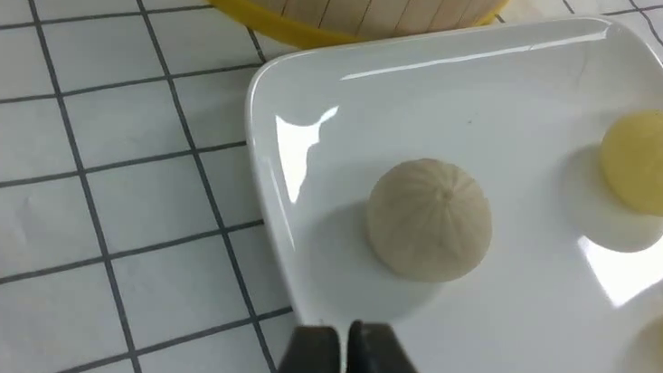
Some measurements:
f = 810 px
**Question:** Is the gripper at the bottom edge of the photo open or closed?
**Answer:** It looks nearly closed, with only a narrow gap between its dark tips.

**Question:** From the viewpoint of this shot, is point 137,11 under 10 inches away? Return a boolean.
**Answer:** False

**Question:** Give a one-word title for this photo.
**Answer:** Buns

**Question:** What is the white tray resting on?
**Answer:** The white tray is resting on a white tiled surface with dark grout lines.

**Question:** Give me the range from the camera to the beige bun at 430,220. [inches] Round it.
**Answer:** 12

